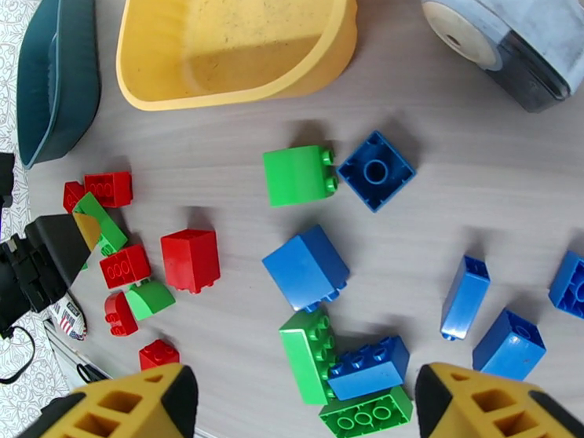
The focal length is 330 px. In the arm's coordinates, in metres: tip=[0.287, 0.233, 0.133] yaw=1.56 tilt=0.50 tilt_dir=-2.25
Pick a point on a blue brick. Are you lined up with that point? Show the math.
Blue brick: pixel (376, 171)
Where the gripper would land: (393, 270)
Error right in the picture: about -0.009 m
Error up in the picture: about 0.060 m
Picture right, in the arm's axes = (cos(yaw), sin(yaw)) = (cos(1.56), sin(1.56)) = (0.011, 1.000)
Picture up, in the arm's axes = (-sin(yaw), cos(yaw)) = (-1.000, 0.011)
Move = error right * picture right + error up * picture up = -0.009 * (0.011, 1.000) + 0.060 * (-1.000, 0.011) = (-0.060, -0.008) m
Goal = tip + move = (0.287, 0.233) + (-0.060, -0.008) = (0.227, 0.225) m
Length of the move = sqrt((-0.060)^2 + (-0.008)^2) = 0.061 m
Lined up (within 0.02 m)? 0.061 >= 0.02, so no
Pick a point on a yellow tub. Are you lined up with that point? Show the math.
Yellow tub: pixel (203, 42)
Where the gripper would land: (393, 270)
Error right in the picture: about -0.140 m
Error up in the picture: about 0.163 m
Picture right, in the arm's axes = (cos(yaw), sin(yaw)) = (cos(1.56), sin(1.56)) = (0.011, 1.000)
Picture up, in the arm's axes = (-sin(yaw), cos(yaw)) = (-1.000, 0.011)
Move = error right * picture right + error up * picture up = -0.140 * (0.011, 1.000) + 0.163 * (-1.000, 0.011) = (-0.165, -0.138) m
Goal = tip + move = (0.287, 0.233) + (-0.165, -0.138) = (0.122, 0.095) m
Length of the move = sqrt((-0.165)^2 + (-0.138)^2) = 0.215 m
Lined up (within 0.02 m)? 0.215 >= 0.02, so no
